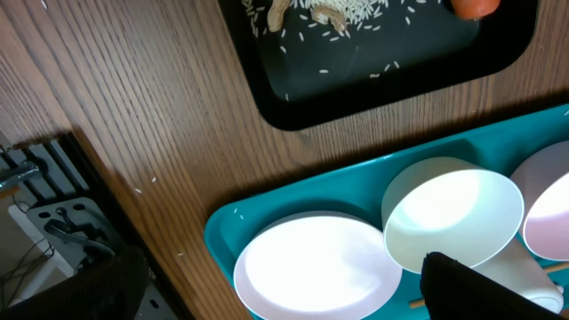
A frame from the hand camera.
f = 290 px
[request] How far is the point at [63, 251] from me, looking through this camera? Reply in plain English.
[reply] The point at [63, 251] lies at roughly 11.4 inches from the camera.
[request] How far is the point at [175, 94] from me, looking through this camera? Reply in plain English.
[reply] The point at [175, 94] lies at roughly 9.4 inches from the camera.
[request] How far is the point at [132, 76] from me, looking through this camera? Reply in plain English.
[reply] The point at [132, 76] lies at roughly 9.1 inches from the camera.
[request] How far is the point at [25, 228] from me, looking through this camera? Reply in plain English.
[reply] The point at [25, 228] lies at roughly 11.5 inches from the camera.
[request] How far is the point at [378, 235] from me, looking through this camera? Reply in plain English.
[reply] The point at [378, 235] lies at roughly 11.5 inches from the camera.
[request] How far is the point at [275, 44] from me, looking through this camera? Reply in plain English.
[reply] The point at [275, 44] lies at roughly 8.6 inches from the camera.
